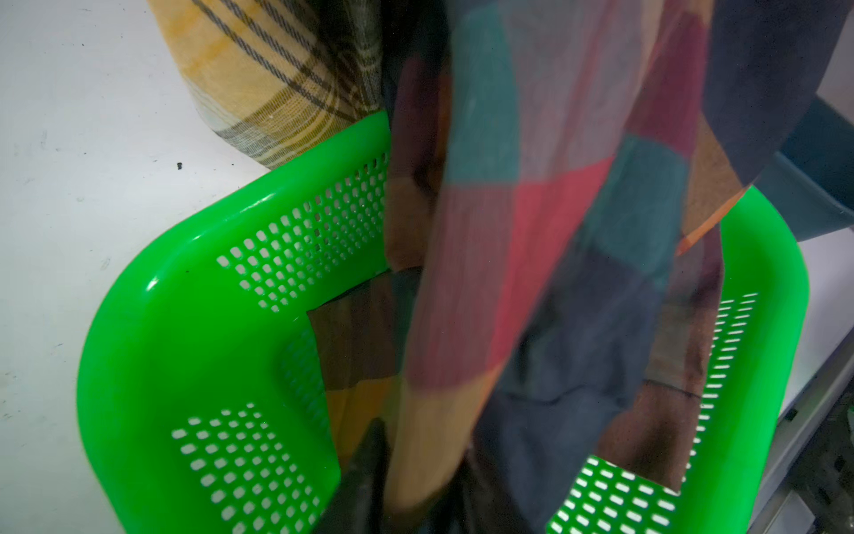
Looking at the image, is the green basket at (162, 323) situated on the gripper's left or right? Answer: left
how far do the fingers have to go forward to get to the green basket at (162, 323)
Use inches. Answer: 1.8 in
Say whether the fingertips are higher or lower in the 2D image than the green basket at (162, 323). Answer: lower
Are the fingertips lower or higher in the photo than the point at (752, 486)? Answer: higher
